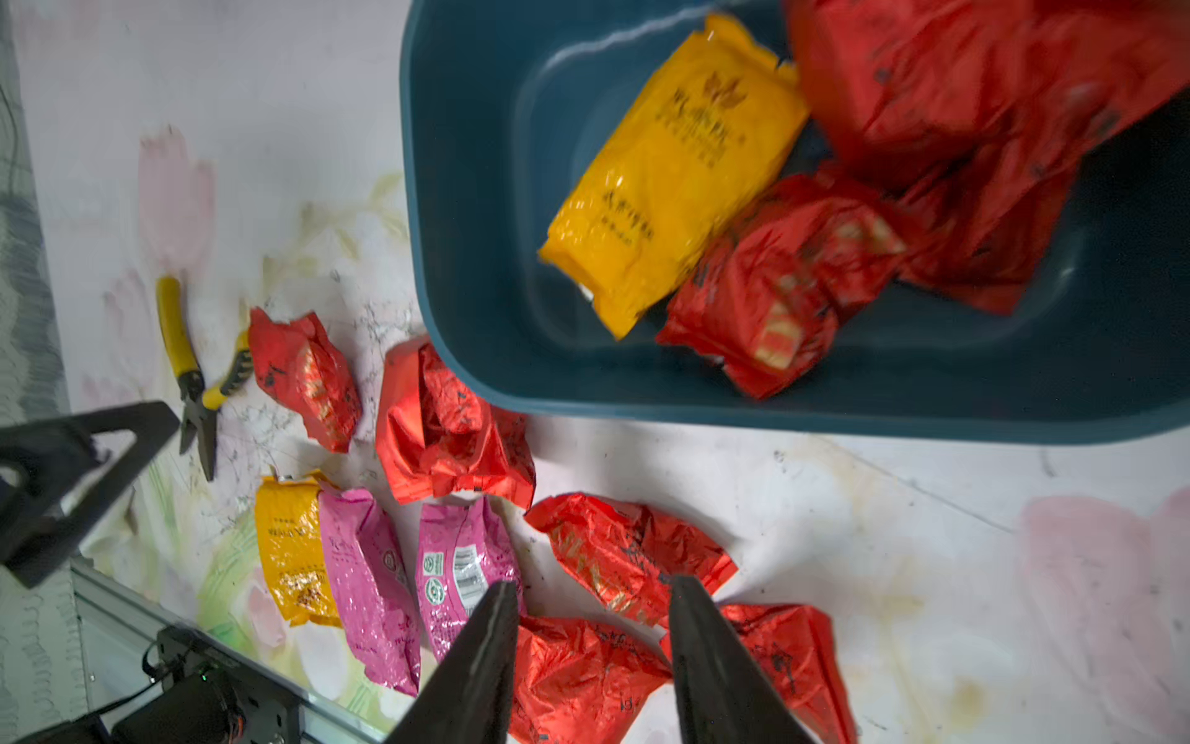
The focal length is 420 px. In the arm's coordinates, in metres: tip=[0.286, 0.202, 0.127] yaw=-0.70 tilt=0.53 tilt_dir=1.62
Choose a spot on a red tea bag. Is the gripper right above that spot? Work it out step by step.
Red tea bag: pixel (621, 546)
Spot straight below the gripper: (680, 454)
Gap right in the image ~ -0.021 m
Gap up in the image ~ -0.034 m
Image right, in the arm's axes = (cos(yaw), sin(yaw)) = (cos(-0.70), sin(-0.70)) = (0.765, -0.644)
Image up, in the arm's axes = (-sin(yaw), cos(yaw)) = (0.644, 0.765)
Move = gap right * image right + gap up * image up = -0.021 * (0.765, -0.644) + (-0.034) * (0.644, 0.765) = (-0.038, -0.012) m
New position = tip + move = (0.286, 0.202) + (-0.038, -0.012) = (0.248, 0.190) m
Length of the move = sqrt((-0.038)**2 + (-0.012)**2) = 0.040 m
Lined up (within 0.02 m)? 0.040 >= 0.02, so no
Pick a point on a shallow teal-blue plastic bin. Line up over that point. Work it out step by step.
Shallow teal-blue plastic bin: pixel (522, 79)
Spot straight below the gripper: (680, 454)
Gap right in the image ~ -0.078 m
Gap up in the image ~ 0.170 m
Image right, in the arm's axes = (cos(yaw), sin(yaw)) = (cos(-0.70), sin(-0.70)) = (0.765, -0.644)
Image up, in the arm's axes = (-sin(yaw), cos(yaw)) = (0.644, 0.765)
Move = gap right * image right + gap up * image up = -0.078 * (0.765, -0.644) + 0.170 * (0.644, 0.765) = (0.050, 0.180) m
New position = tip + move = (0.286, 0.202) + (0.050, 0.180) = (0.336, 0.382) m
Length of the move = sqrt(0.050**2 + 0.180**2) = 0.187 m
Already lined up (within 0.02 m)? 0.187 >= 0.02, so no
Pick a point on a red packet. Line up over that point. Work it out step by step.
Red packet: pixel (452, 445)
Spot straight below the gripper: (680, 454)
Gap right in the image ~ -0.107 m
Gap up in the image ~ 0.003 m
Image right, in the arm's axes = (cos(yaw), sin(yaw)) = (cos(-0.70), sin(-0.70)) = (0.765, -0.644)
Image up, in the arm's axes = (-sin(yaw), cos(yaw)) = (0.644, 0.765)
Move = gap right * image right + gap up * image up = -0.107 * (0.765, -0.644) + 0.003 * (0.644, 0.765) = (-0.080, 0.071) m
New position = tip + move = (0.286, 0.202) + (-0.080, 0.071) = (0.206, 0.273) m
Length of the move = sqrt((-0.080)**2 + 0.071**2) = 0.107 m
Already lined up (within 0.02 m)? 0.107 >= 0.02, so no
